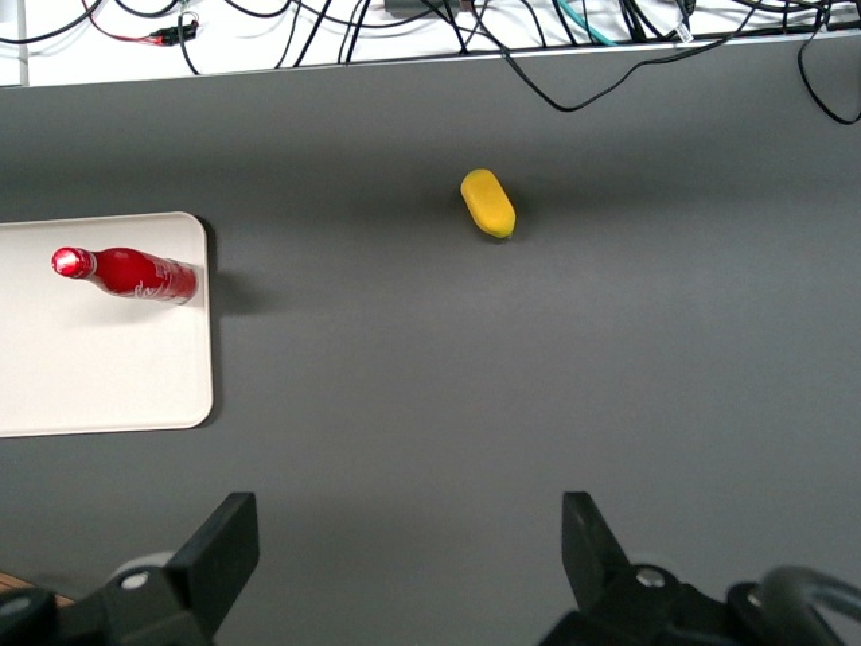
How much is the width of the bottle near <124, 272> (cm)? Return JSON.
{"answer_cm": 5.0}

